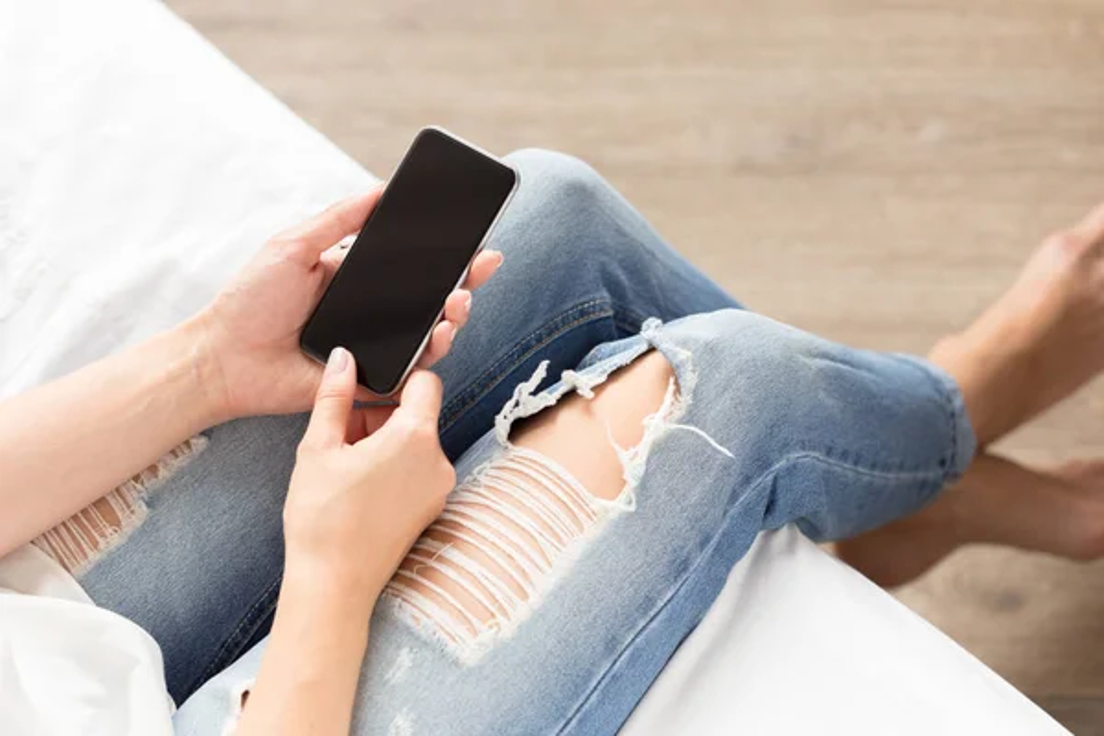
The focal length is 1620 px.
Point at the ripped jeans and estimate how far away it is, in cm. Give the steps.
Pixel: (529, 512)
Opposite edges: (161, 637), (911, 357)
Size in pixels = √((911 - 161)² + (637 - 357)²) = 801 px
Physical size ≈ 44.5 cm
Depth = focal length × physical size / size in pixels = 1620 × 44.5 / 801 = 90.0 cm
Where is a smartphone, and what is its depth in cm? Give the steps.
Pixel: (411, 258)
Opposite edges: (357, 379), (475, 148)
Size in pixels = √((475 - 357)² + (379 - 148)²) = 259 px
Physical size ≈ 14.7 cm
Depth = focal length × physical size / size in pixels = 1620 × 14.7 / 259 = 91.9 cm
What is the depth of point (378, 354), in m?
0.91
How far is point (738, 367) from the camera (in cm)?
89.6
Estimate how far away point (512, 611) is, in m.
0.85
